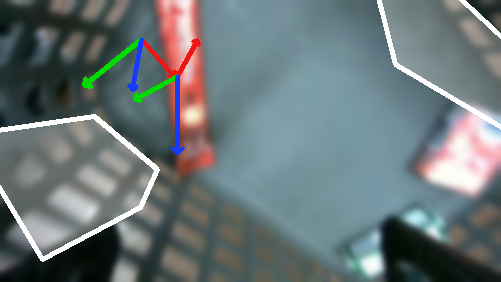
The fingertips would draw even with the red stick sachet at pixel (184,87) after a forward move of 118 mm.
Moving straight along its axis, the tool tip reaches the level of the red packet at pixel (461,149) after 122 mm.
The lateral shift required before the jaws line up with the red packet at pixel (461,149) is 182 mm to the right.
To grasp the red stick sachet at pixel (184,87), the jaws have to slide left.
